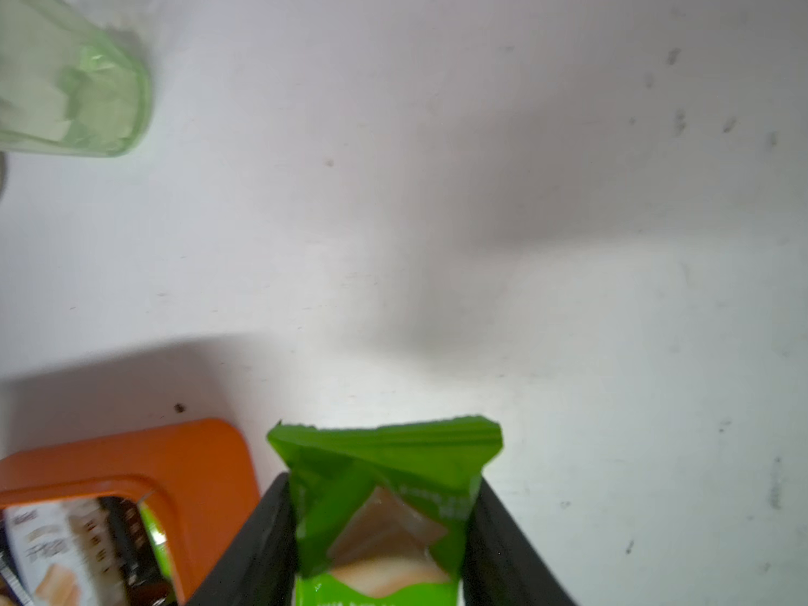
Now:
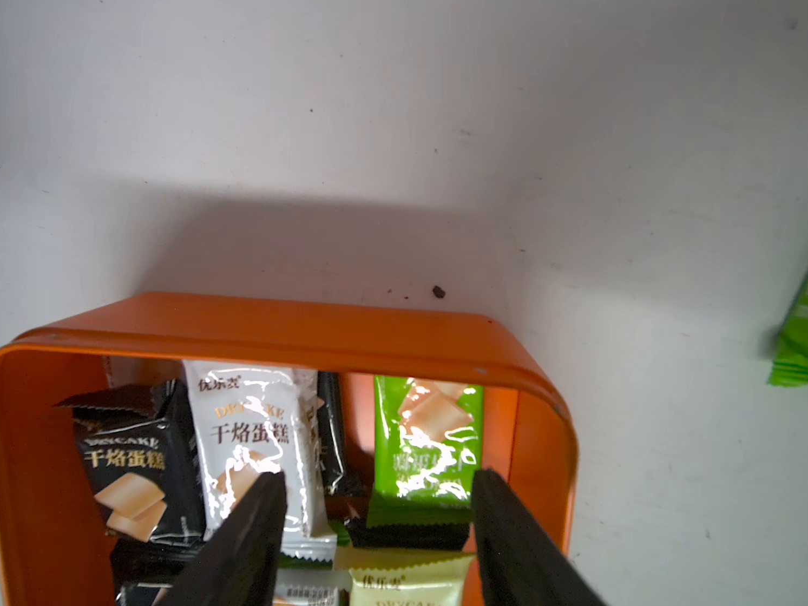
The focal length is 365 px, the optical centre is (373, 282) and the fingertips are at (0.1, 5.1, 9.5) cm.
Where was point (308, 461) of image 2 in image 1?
[87, 562]
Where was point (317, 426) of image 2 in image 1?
[105, 532]
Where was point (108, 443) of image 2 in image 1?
out of view
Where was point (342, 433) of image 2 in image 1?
[129, 532]
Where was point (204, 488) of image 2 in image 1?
[29, 597]
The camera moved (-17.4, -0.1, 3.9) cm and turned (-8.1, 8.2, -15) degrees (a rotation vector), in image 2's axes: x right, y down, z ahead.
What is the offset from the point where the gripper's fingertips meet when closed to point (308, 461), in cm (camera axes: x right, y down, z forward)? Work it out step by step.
Match in image 1: (87, 562)
Lens distortion: small
Corrected for the turn = (87, 562) rotated by (8.1, -8.2, 15) degrees = (-41, 429)
Shift in x = -41 - 308 = -349 px
Pixels from centre = -41 - 373 = -414 px
Depth = (focal length × move right - pixels from centre × move ahead) / shift = (365 × (-17.4) - (-414) × 3.9) / (-349) = (-6351 - (-1614.6)) / (-349) = -4736.4 / (-349) = 13.6 cm
Right of the camera ≈ -2.4 cm
Down from the camera ≈ 6.2 cm
From the fingertips = (right, down, depth) - fingertips = (-2.4, 6.2, 13.6) - (0.1, 5.1, 9.5) = (-2.5, 1.1, 4.1) cm
Between the fingers? no
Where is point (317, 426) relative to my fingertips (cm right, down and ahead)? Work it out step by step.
Match in image 1: (105, 532)
Lens distortion: small
Corrected for the turn = (105, 532) rotated by (8.1, -8.2, 15) degrees = (-16, 404)
Shift in x = -16 - 317 = -333 px
Pixels from centre = -16 - 373 = -389 px
Depth = (focal length × move right - pixels from centre × move ahead) / shift = (365 × (-17.4) - (-389) × 3.9) / (-333) = (-6351 - (-1517.1)) / (-333) = -4833.9 / (-333) = 14.5 cm
Right of the camera ≈ -2.2 cm
Down from the camera ≈ 5.3 cm
From the fingertips = (right, down, depth) - fingertips = (-2.2, 5.3, 14.5) - (0.1, 5.1, 9.5) = (-2.3, 0.2, 5.0) cm
Between the fingers? no
